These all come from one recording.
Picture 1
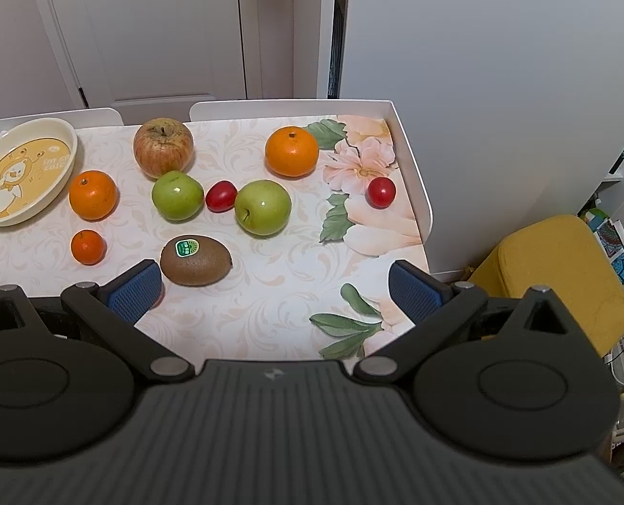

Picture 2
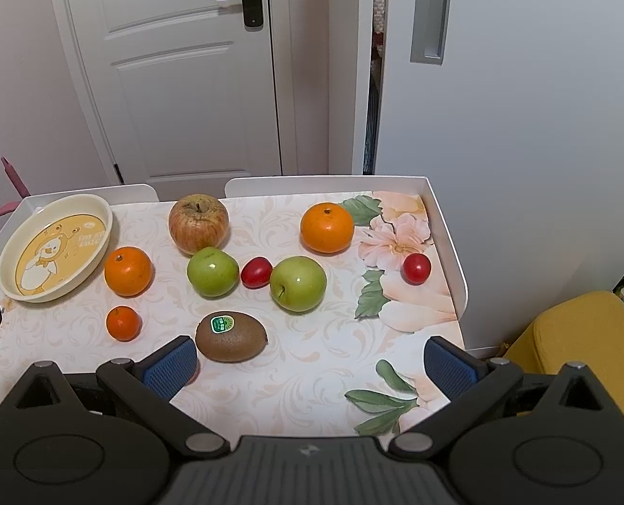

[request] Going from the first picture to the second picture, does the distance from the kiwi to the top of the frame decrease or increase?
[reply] increase
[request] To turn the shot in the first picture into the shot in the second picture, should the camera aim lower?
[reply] no
